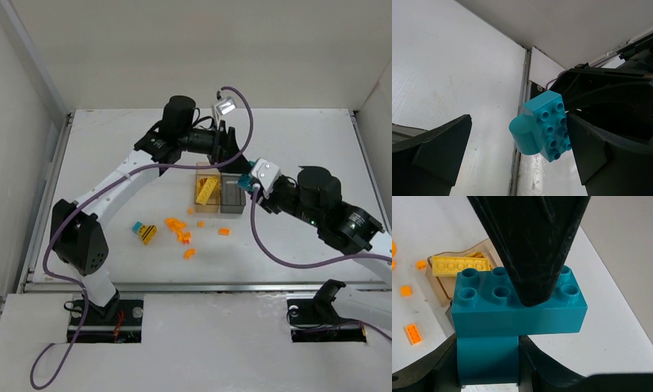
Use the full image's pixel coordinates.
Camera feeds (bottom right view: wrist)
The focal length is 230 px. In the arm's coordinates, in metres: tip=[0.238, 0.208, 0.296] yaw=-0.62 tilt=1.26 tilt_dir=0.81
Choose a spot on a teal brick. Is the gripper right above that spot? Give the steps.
Teal brick: pixel (518, 313)
Going straight down, the gripper lands at: (490, 335)
Error right in the image: about -0.006 m (measured parallel to the ground, though from here the point appears right of the landing spot)
Error up in the image: about 0.000 m
Image right, in the arm's axes = (cos(yaw), sin(yaw)) = (cos(-0.62), sin(-0.62)) = (0.814, -0.581)
Image up, in the arm's axes = (-sin(yaw), cos(yaw)) = (0.581, 0.814)
Move = error right * image right + error up * image up = -0.006 * (0.814, -0.581) + 0.000 * (0.581, 0.814) = (-0.005, 0.003) m
Goal = tip + move = (0.238, 0.208) + (-0.005, 0.003) = (0.233, 0.211) m
Distance to move = sqrt((-0.005)^2 + 0.003^2) = 0.006 m
Lined up (within 0.02 m)? 0.006 < 0.02, so yes
